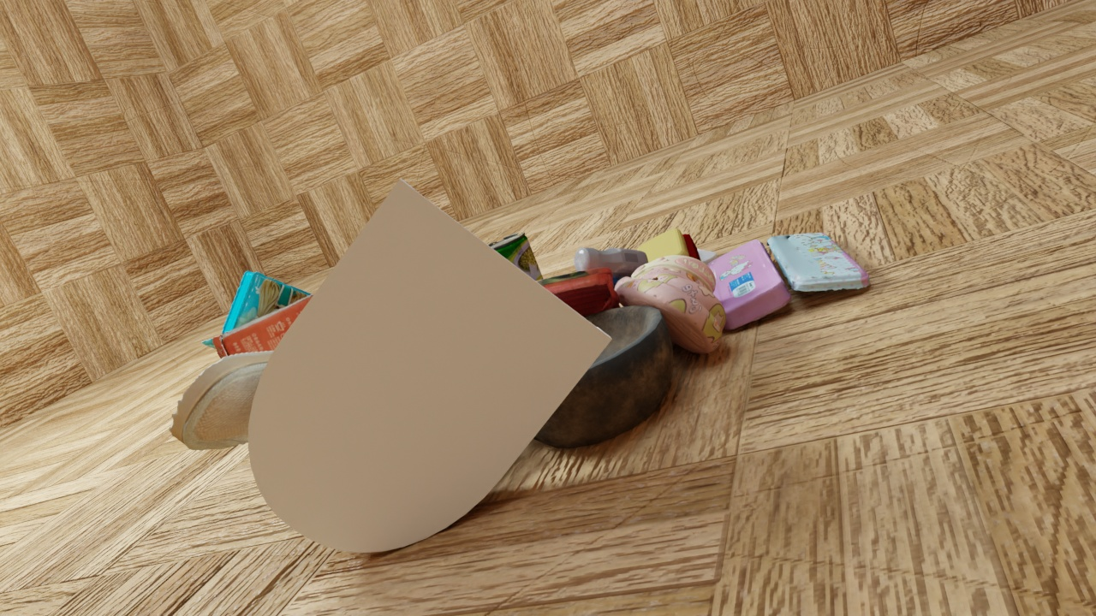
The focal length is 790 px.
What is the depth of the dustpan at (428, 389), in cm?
60.1
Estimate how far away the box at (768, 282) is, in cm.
84.4
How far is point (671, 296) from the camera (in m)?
0.742
